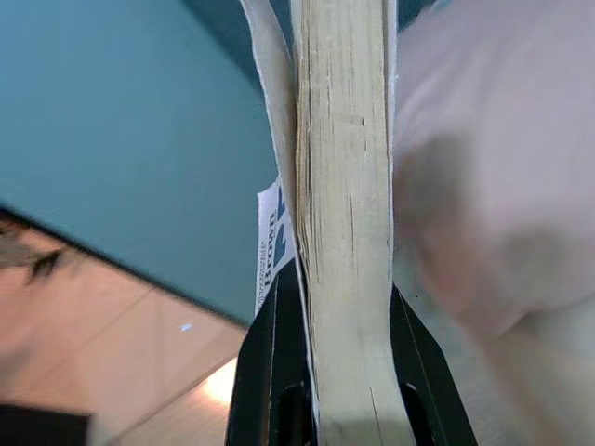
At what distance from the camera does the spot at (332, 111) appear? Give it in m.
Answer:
0.077 metres or so.
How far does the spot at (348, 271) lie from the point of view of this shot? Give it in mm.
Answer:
About 72 millimetres from the camera.
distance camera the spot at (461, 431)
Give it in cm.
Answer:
It's roughly 6.3 centimetres from the lens.
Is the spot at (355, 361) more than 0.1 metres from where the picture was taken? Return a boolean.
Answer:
False
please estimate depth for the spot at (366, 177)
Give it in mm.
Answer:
It's 76 millimetres away.
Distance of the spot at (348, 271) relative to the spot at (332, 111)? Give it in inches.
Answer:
Roughly 1.3 inches.
